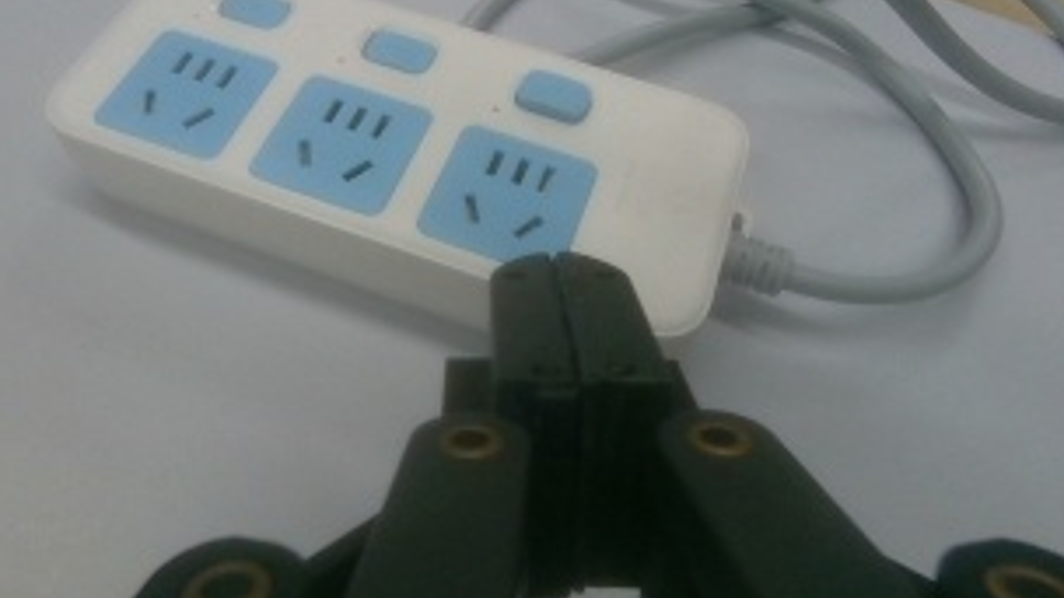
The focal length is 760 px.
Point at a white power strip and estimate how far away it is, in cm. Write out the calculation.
Location: (365, 138)
Edge pixels: (82, 57), (724, 255)
Size in pixels = sqrt((724 - 82)**2 + (255 - 57)**2) = 672 px
Real size ~ 16.5 cm
Depth = focal length * real size / size in pixels = 760 * 16.5 / 672 = 18.7 cm
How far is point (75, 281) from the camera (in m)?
0.19
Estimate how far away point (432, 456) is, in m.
0.07
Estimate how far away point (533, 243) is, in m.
0.17
